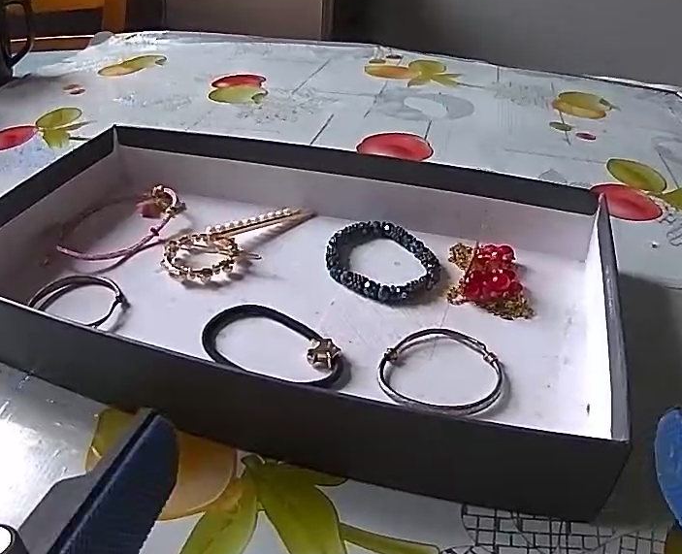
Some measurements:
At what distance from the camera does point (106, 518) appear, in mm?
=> 84 mm.
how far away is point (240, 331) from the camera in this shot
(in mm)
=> 250 mm.
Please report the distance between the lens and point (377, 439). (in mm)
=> 173 mm.
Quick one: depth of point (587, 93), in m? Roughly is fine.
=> 0.57 m.
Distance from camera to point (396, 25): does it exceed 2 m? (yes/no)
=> No.
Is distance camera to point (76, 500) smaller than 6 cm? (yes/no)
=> No.
